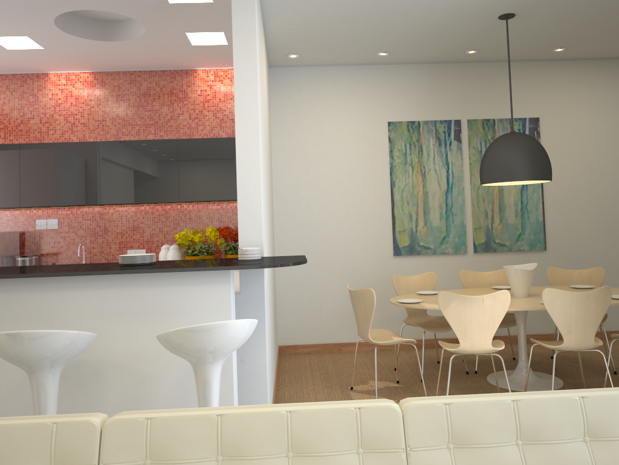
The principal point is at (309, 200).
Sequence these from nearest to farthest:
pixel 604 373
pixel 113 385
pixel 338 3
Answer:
pixel 113 385 → pixel 338 3 → pixel 604 373

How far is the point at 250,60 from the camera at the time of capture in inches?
138

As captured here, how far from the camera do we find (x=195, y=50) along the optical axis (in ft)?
17.7

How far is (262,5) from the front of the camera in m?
4.35

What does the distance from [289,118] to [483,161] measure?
2.26m

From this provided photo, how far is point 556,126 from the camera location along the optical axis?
610 centimetres

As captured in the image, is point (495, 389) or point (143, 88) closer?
point (495, 389)

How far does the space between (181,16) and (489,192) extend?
374 cm

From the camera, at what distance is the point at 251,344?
11.2 ft

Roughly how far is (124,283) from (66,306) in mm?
318

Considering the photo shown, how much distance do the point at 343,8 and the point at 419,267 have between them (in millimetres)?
2938

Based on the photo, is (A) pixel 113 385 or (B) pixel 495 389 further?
(B) pixel 495 389

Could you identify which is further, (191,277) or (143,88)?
(143,88)

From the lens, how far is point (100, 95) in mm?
5925

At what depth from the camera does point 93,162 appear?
5.54 meters

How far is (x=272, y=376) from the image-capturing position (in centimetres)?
413

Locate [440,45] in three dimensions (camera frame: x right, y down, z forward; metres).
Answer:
(1.35, -1.59, 5.51)

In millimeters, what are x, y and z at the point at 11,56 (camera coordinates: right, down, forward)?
(-2982, -1446, 5350)

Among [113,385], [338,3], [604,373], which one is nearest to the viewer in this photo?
[113,385]

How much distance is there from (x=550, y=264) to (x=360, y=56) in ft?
10.3

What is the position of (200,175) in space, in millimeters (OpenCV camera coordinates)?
(-1130, -266, 5575)

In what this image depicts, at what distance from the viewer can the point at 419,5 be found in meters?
4.45

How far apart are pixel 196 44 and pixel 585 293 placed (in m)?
4.02
